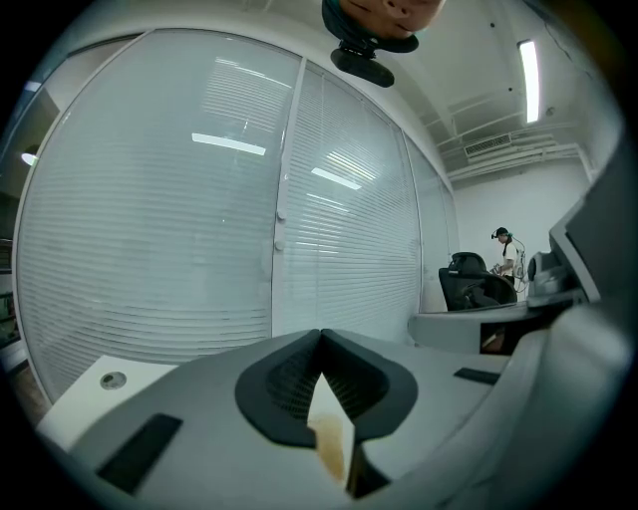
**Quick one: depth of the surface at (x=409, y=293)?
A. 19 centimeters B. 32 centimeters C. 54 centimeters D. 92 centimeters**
D.

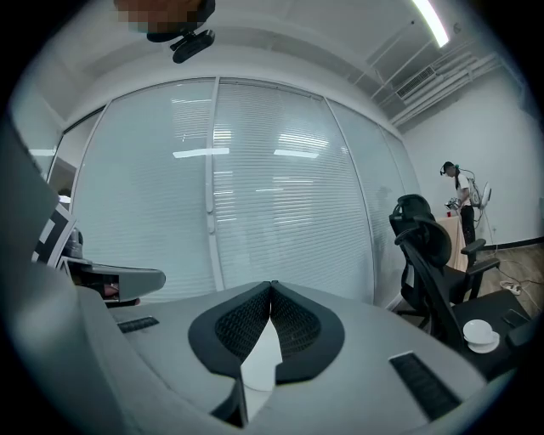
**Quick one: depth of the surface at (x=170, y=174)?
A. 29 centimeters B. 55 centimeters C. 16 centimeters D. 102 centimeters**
B.

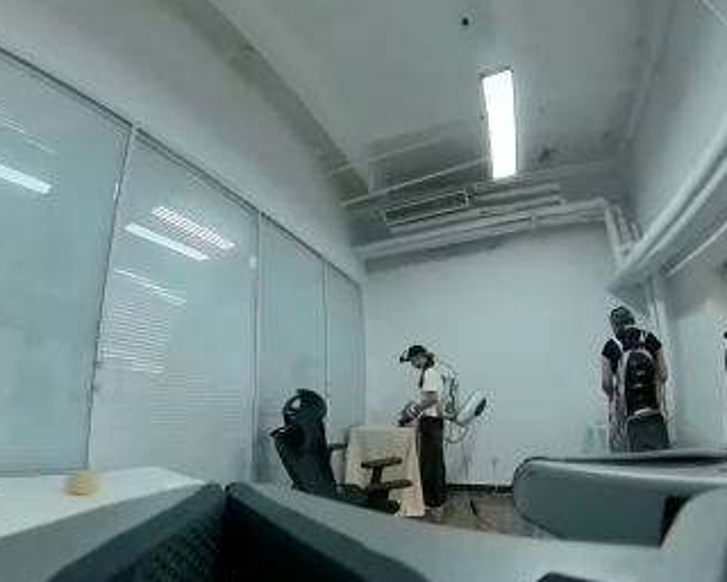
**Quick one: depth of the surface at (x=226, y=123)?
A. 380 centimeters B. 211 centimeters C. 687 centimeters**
B.

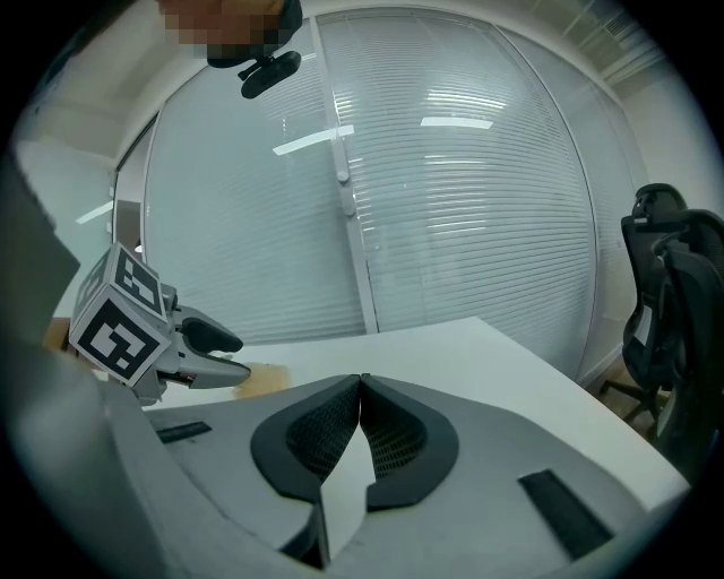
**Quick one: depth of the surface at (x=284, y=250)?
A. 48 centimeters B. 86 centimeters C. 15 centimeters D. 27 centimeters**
A.

